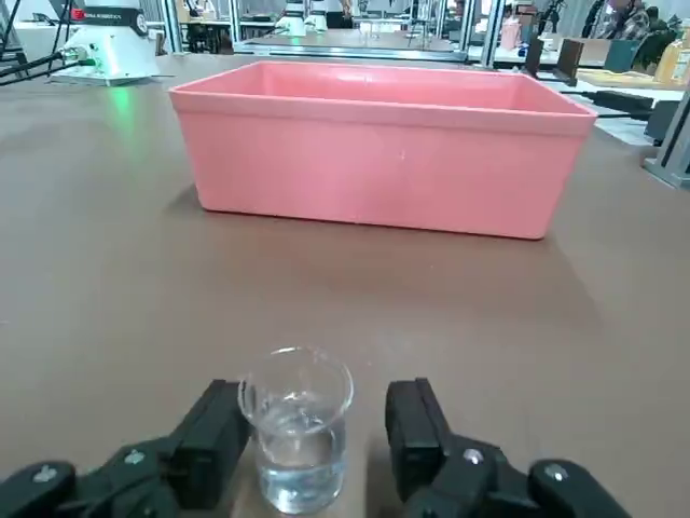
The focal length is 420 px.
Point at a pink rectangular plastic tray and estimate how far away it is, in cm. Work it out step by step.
Pixel: (442, 150)
Endpoints: (181, 125), (574, 161)
Apparent span = √((574 − 181)² + (161 − 125)²) = 395 px
Physical span ≈ 29.9 cm
Depth = focal length × physical span ÷ apparent span = 420 × 29.9 ÷ 395 = 31.8 cm
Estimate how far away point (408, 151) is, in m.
0.313
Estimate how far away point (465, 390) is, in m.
0.204
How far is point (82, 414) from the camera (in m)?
0.184
